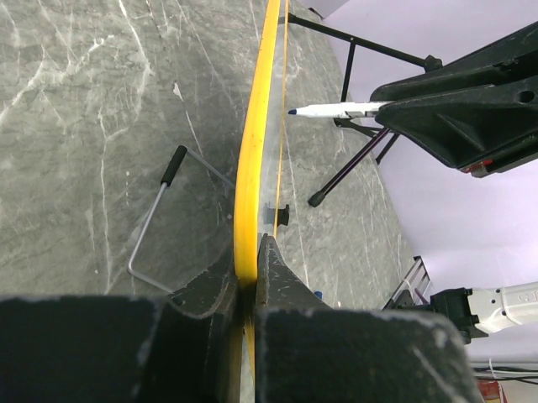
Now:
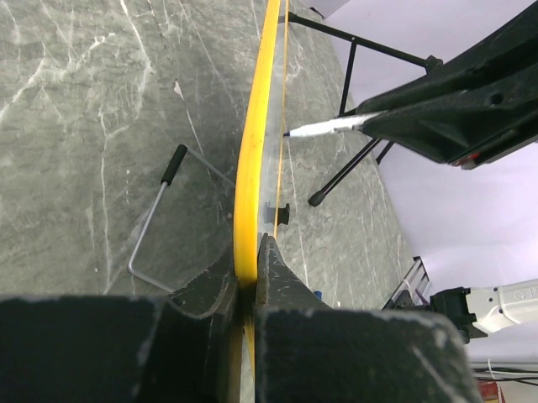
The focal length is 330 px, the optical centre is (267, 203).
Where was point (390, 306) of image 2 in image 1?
[390, 306]
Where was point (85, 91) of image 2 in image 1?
[84, 94]
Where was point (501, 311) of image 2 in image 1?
[504, 313]
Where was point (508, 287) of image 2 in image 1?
[511, 289]
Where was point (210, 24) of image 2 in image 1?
[209, 26]
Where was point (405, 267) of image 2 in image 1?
[406, 267]
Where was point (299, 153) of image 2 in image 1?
[299, 153]
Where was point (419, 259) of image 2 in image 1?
[419, 258]
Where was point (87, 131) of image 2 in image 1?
[87, 133]
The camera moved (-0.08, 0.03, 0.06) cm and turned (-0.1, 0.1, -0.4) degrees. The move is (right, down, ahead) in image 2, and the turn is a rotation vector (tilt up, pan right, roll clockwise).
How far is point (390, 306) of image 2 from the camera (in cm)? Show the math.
In image 1: (390, 306)
Lens distortion: small
Without the rotation = (390, 306) rotated by (0.1, -0.1, 0.4) degrees = (389, 306)
Parallax in x = 389 - 390 = -1 px, too small to triangulate
Depth by eye ≈ 65.4 cm
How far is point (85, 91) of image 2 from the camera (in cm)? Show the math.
In image 1: (84, 94)
Lens distortion: small
Without the rotation = (84, 94) rotated by (0.1, -0.1, 0.4) degrees = (84, 92)
Parallax in x = 84 - 85 = -1 px, too small to triangulate
Depth by eye ≈ 29.7 cm
